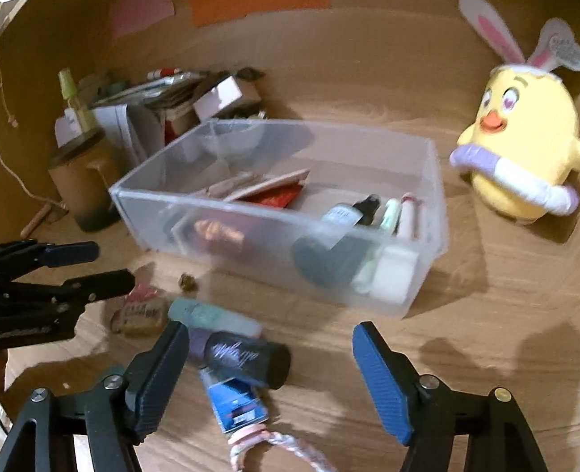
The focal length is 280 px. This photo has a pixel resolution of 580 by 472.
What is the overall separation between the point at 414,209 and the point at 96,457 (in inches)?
10.89

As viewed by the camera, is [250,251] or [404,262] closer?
[404,262]

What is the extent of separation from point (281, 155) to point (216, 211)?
0.161 metres

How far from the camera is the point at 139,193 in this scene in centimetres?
19.6

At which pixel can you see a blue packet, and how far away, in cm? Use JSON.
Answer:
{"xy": [238, 403], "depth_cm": 13.7}

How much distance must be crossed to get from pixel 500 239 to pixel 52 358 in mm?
453

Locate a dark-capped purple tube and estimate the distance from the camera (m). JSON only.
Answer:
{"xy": [243, 356], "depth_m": 0.131}

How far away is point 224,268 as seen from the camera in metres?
0.227

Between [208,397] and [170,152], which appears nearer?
[208,397]

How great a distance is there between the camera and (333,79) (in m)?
0.342

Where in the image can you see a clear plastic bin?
(430, 175)

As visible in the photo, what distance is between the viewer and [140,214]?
216 millimetres

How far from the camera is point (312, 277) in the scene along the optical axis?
0.611 ft

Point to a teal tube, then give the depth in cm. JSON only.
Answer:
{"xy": [216, 318], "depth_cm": 17.7}

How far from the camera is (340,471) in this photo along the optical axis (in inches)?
4.22

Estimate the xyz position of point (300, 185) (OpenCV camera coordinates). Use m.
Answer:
(0.013, -0.056, 0.305)

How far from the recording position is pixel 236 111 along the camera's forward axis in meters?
0.363

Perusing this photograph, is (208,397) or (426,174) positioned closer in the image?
(208,397)

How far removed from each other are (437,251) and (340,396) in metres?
0.099

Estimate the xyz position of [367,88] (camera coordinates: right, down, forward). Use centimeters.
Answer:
(11.1, -20.7, 33.6)

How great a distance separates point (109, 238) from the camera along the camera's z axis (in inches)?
11.13
